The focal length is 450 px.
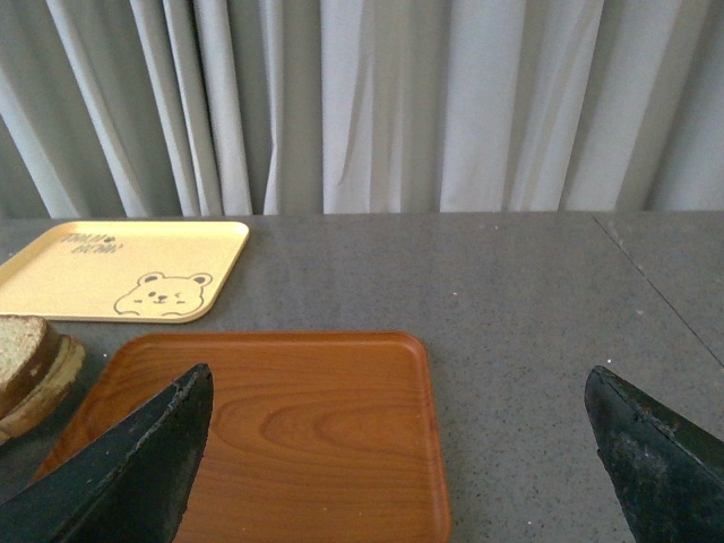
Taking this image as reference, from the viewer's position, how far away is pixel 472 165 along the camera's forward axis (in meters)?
0.651

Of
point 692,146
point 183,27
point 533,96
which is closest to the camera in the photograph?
point 183,27

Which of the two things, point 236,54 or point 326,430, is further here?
point 236,54

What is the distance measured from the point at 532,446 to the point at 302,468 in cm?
18.4

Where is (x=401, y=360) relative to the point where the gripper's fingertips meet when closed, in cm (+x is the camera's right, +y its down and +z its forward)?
(3.0, 5.9, 34.0)

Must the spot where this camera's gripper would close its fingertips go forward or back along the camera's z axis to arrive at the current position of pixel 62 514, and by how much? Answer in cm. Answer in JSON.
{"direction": "back", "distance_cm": 4.1}

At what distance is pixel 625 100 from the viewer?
598mm

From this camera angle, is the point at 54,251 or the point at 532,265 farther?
the point at 54,251

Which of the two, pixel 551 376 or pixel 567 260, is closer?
pixel 551 376

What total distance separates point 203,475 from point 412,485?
0.159 meters

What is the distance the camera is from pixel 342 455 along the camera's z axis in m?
0.354

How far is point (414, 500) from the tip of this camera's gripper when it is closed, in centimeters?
26.3

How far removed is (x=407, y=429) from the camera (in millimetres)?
372

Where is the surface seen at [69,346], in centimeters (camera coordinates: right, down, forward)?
(-25.2, 6.0, 38.4)

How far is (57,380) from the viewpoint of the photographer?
355 mm

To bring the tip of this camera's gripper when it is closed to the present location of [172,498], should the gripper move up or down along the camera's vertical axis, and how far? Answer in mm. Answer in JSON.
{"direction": "down", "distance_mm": 18}

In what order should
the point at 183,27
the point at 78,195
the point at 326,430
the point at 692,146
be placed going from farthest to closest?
the point at 78,195, the point at 692,146, the point at 183,27, the point at 326,430

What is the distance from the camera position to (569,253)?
0.603 metres

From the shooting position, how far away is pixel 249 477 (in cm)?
34.0

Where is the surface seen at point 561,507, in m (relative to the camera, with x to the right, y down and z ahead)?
(0.143, 0.165, 0.320)

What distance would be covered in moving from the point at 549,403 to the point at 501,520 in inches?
4.86

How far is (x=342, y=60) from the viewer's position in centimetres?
56.9

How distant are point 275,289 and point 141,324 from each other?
153 mm

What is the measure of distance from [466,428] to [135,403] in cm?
29.4

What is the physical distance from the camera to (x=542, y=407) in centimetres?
39.3

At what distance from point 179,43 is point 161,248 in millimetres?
271

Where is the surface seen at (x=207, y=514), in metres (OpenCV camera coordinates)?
(-0.110, 0.169, 0.318)
